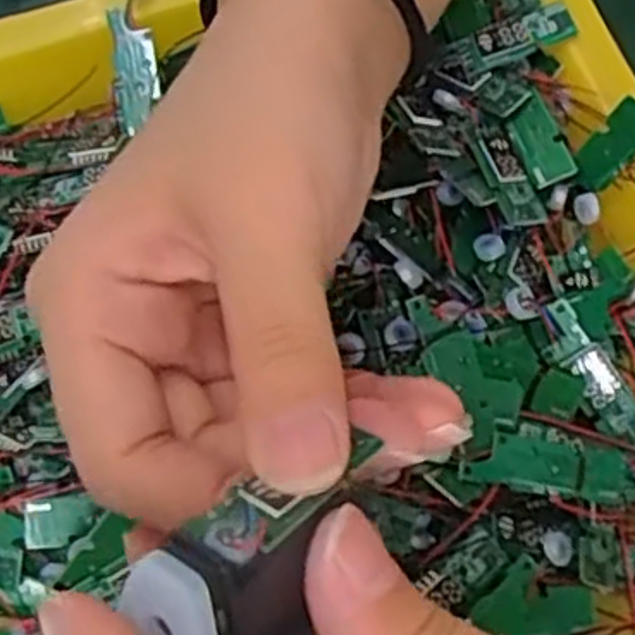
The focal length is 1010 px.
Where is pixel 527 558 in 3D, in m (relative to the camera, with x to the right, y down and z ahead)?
(0.050, 0.058, 0.253)

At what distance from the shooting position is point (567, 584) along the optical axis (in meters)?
0.256

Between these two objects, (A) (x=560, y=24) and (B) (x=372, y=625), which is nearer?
(B) (x=372, y=625)

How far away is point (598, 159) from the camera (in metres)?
0.279

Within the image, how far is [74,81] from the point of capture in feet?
0.979

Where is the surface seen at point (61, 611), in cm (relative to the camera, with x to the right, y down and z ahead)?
(-3.8, 4.3, 15.0)

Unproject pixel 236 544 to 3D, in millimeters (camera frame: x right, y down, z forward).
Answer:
(-12, 33, 149)

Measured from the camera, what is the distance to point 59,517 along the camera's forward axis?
25.6cm

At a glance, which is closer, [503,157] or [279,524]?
[279,524]

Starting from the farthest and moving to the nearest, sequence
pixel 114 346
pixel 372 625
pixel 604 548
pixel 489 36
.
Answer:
pixel 489 36
pixel 604 548
pixel 114 346
pixel 372 625

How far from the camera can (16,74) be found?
0.958ft

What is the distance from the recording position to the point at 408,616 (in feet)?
0.518

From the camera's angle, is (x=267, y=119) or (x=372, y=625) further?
(x=267, y=119)

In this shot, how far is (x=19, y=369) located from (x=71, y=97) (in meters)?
0.085

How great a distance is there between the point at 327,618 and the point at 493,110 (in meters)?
0.176

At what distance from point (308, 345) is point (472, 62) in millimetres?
155

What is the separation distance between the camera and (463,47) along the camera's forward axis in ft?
0.960

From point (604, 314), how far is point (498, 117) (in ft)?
0.208

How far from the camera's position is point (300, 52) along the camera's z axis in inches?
8.05

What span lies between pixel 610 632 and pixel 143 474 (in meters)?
0.137

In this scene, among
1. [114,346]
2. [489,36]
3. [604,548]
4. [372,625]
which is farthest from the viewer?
[489,36]

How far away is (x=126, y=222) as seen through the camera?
183mm

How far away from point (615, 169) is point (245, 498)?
0.543 feet
